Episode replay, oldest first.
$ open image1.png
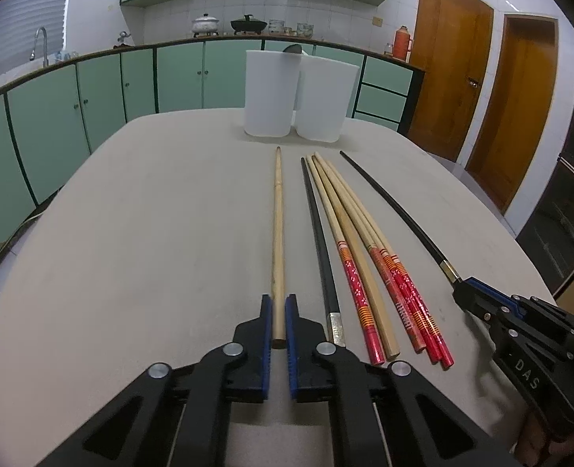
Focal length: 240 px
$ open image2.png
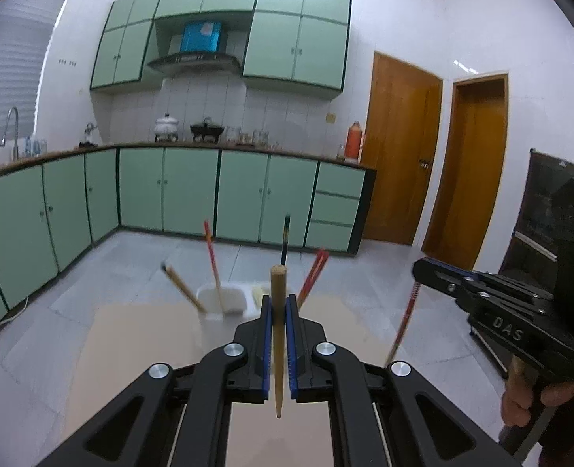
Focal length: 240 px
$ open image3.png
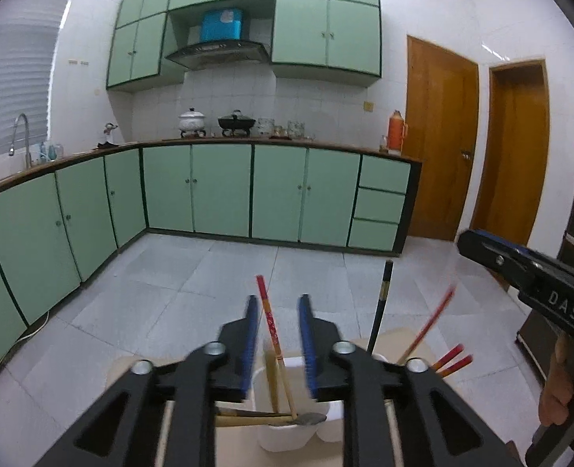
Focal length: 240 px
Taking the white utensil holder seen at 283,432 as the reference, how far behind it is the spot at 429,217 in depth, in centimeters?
204.8
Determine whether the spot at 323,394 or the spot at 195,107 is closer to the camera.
spot at 323,394
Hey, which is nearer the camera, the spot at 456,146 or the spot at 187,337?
spot at 187,337
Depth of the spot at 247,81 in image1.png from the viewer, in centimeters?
27.2
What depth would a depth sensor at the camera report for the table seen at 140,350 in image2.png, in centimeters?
32.6
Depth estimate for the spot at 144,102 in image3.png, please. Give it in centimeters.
193.5
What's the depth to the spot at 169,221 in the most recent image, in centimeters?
185.6
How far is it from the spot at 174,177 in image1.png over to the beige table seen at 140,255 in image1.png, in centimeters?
10.5
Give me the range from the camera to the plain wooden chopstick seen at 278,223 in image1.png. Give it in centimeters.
18.1
